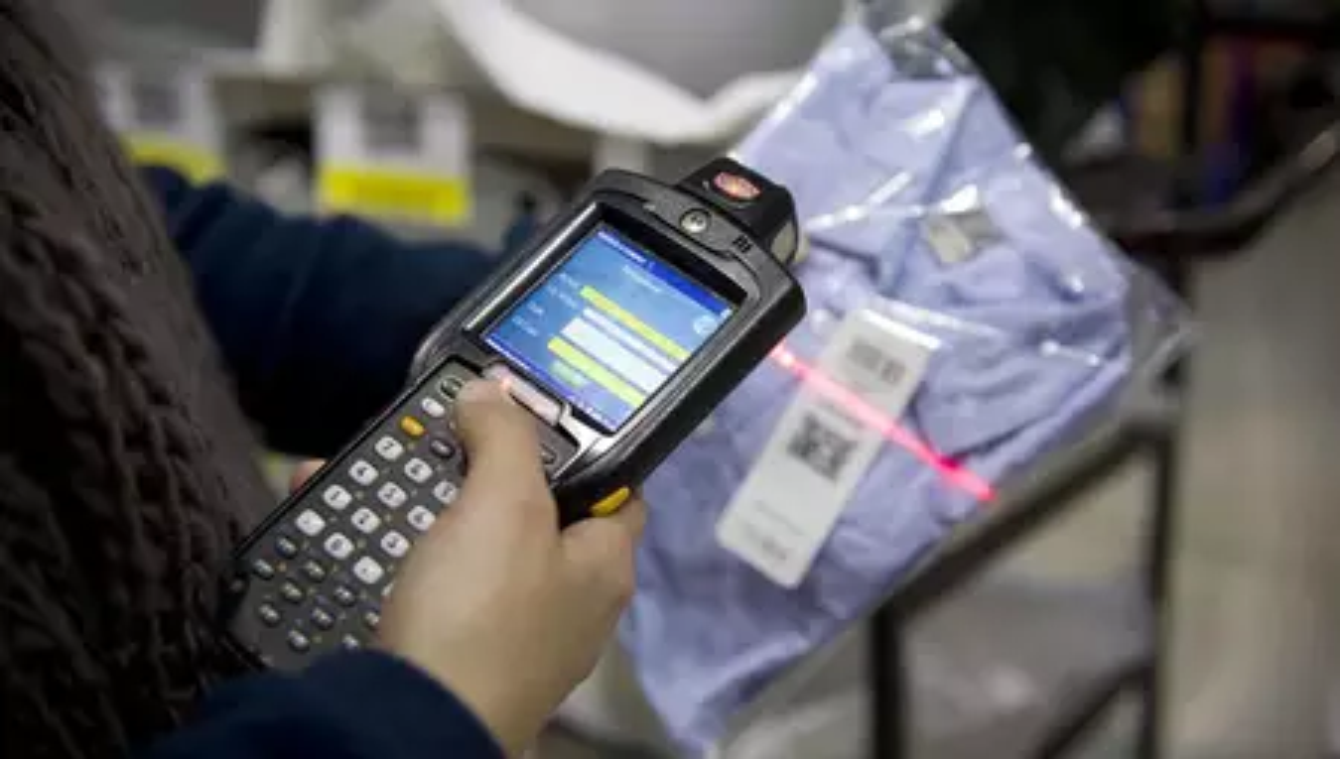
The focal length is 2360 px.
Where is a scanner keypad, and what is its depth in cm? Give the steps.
Position in the image: (355, 531)
Edge pixels: (257, 653), (474, 376)
Apparent size = √((474 - 257)² + (653 - 376)²) = 352 px
Real size ≈ 8.5 cm
Depth = focal length × real size / apparent size = 2360 × 8.5 / 352 = 57.0 cm
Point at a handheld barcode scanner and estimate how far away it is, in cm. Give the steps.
Position in the image: (567, 361)
Edge pixels: (233, 629), (787, 194)
Apparent size = √((787 - 233)² + (629 - 194)²) = 704 px
Real size ≈ 17.8 cm
Depth = focal length × real size / apparent size = 2360 × 17.8 / 704 = 59.7 cm
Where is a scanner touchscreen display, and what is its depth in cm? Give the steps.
Position in the image: (608, 325)
Edge pixels: (495, 349), (722, 299)
Apparent size = √((722 - 495)² + (349 - 299)²) = 232 px
Real size ≈ 6.0 cm
Depth = focal length × real size / apparent size = 2360 × 6.0 / 232 = 61.0 cm
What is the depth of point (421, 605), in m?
0.51
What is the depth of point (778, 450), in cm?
69.0
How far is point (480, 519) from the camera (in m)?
0.52
